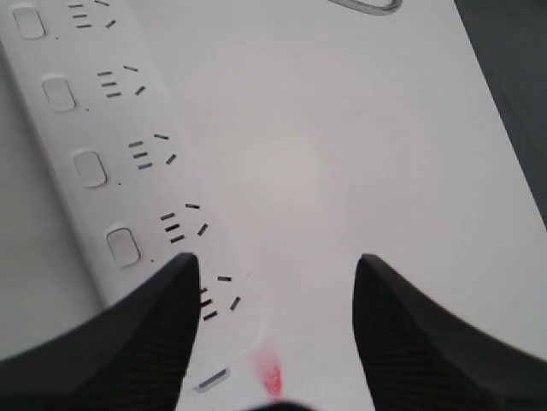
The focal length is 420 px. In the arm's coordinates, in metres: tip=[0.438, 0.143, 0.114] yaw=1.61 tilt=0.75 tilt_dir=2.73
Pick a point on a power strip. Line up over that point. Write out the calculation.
Power strip: pixel (118, 153)
Going straight down, the gripper lands at: (178, 311)
Error right in the image: about -0.044 m
Error up in the image: about 0.077 m
Image right, in the arm's axes = (cos(yaw), sin(yaw)) = (cos(1.61), sin(1.61)) = (-0.039, 0.999)
Image up, in the arm's axes = (-sin(yaw), cos(yaw)) = (-0.999, -0.039)
Move = error right * image right + error up * image up = -0.044 * (-0.039, 0.999) + 0.077 * (-0.999, -0.039) = (-0.075, -0.047) m
New position = tip + move = (0.438, 0.143) + (-0.075, -0.047) = (0.363, 0.096) m
Length of the move = sqrt((-0.075)^2 + (-0.047)^2) = 0.089 m
Lined up to begin with (within 0.02 m)? 0.089 >= 0.02, so no
